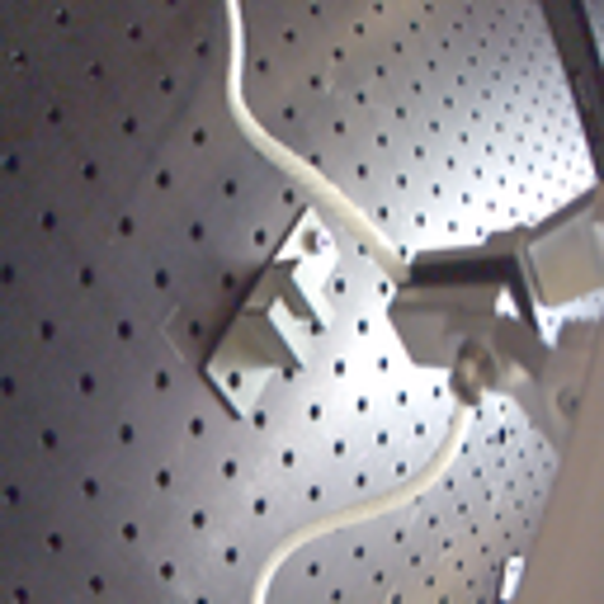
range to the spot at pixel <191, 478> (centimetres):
22.7
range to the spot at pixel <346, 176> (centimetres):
28.2
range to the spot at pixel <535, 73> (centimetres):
41.9
